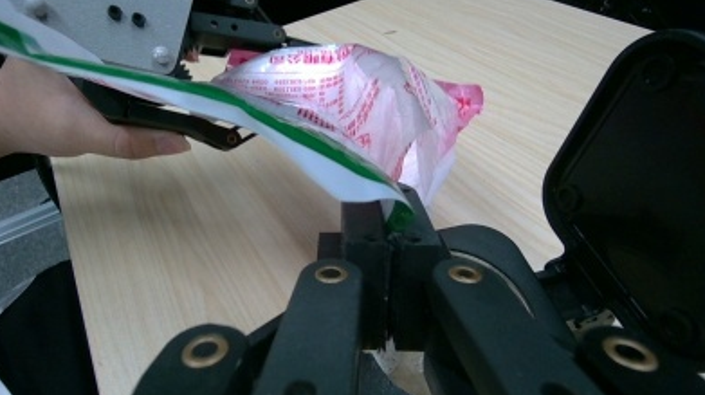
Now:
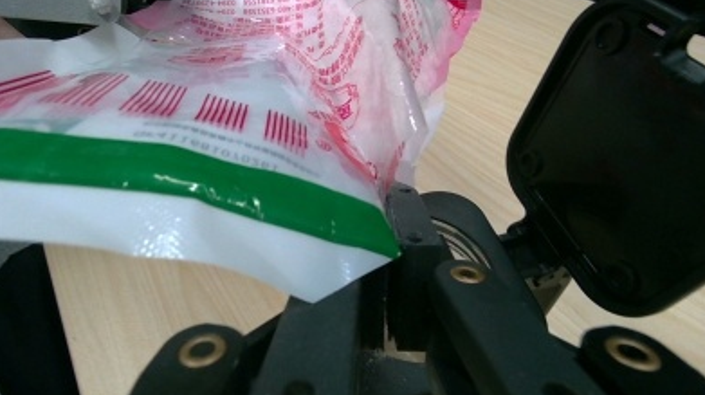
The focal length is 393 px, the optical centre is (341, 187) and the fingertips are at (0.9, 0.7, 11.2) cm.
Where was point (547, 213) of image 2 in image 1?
[588, 250]
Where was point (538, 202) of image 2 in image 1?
[578, 239]
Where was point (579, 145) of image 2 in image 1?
[624, 181]
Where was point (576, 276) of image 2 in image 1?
[622, 320]
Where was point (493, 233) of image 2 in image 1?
[529, 270]
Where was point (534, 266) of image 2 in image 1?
[576, 307]
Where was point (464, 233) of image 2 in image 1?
[498, 268]
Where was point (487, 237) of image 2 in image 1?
[523, 273]
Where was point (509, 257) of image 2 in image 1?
[547, 295]
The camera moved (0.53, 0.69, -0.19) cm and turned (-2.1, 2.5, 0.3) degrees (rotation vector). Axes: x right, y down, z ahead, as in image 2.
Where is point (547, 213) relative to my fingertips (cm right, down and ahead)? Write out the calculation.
Match in image 1: (588, 250)
Lens distortion: small
Without the rotation = (588, 250) rotated by (2.1, -2.5, -0.3) degrees = (564, 233)
Disparity in y = 233 − 213 = 20 px
Pixels from centre = 233 − 187 = 46 px
Depth = (focal length × move down − pixels from centre × move ahead) / disparity = (393 × 0.69 − 46 × (-0.19)) / 20 = (271.17 − (-8.74)) / 20 = 279.91 / 20 = 14.0 cm
Right of the camera = (x − centre x) × depth / focal length = (547 − 341) × 14.0 / 393 = 7.3 cm
Down from the camera = (y − centre y) × depth / focal length = (213 − 187) × 14.0 / 393 = 0.9 cm
Offset = (right, down, depth) − fingertips = (7.3, 0.9, 14.0) − (0.9, 0.7, 11.2) = (6.4, 0.2, 2.8) cm
Would closing now pinch that exact spot? no
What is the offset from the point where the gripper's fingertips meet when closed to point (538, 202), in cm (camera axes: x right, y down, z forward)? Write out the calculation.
Match in image 1: (578, 239)
Lens distortion: small
Without the rotation = (578, 239) rotated by (2.1, -2.5, -0.3) degrees = (555, 222)
Disparity in y = 222 − 202 = 20 px
Pixels from centre = 222 − 187 = 35 px
Depth = (focal length × move down − pixels from centre × move ahead) / disparity = (393 × 0.69 − 35 × (-0.19)) / 20 = (271.17 − (-6.65)) / 20 = 277.82 / 20 = 13.9 cm
Right of the camera = (x − centre x) × depth / focal length = (538 − 341) × 13.9 / 393 = 7.0 cm
Down from the camera = (y − centre y) × depth / focal length = (202 − 187) × 13.9 / 393 = 0.5 cm
Offset = (right, down, depth) − fingertips = (7.0, 0.5, 13.9) − (0.9, 0.7, 11.2) = (6.1, -0.2, 2.7) cm
Would closing now pinch that exact spot? no
